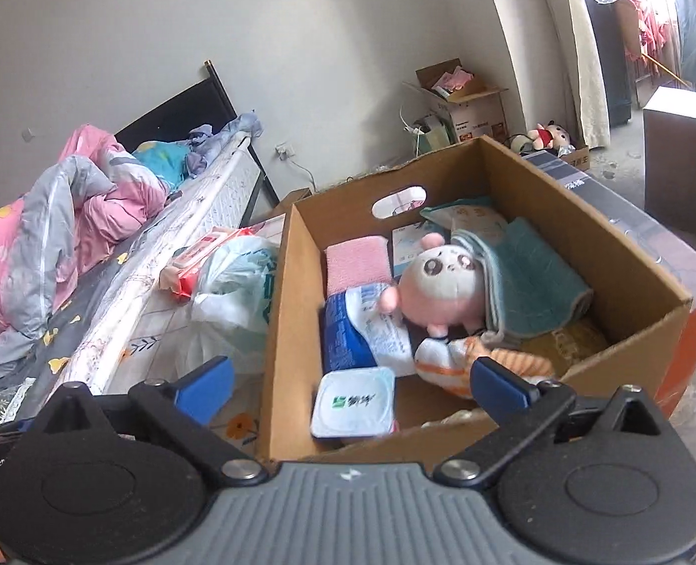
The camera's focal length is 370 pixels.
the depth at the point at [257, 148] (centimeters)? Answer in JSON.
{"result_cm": 200.5}

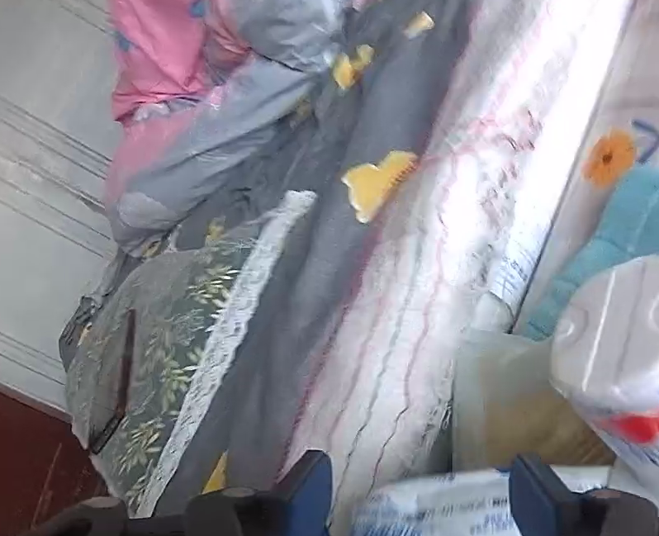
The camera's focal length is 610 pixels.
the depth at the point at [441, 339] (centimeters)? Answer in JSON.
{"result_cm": 28.6}

